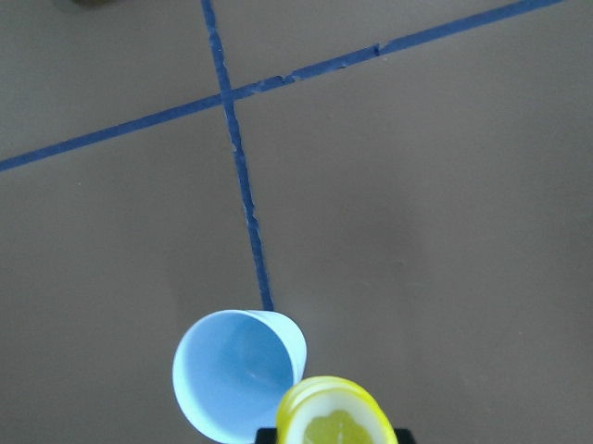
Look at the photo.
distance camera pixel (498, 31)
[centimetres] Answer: 31.9cm
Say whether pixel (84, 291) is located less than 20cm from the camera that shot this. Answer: no
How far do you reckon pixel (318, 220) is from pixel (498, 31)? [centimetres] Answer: 19.5cm
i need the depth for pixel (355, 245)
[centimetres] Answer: 32.8cm
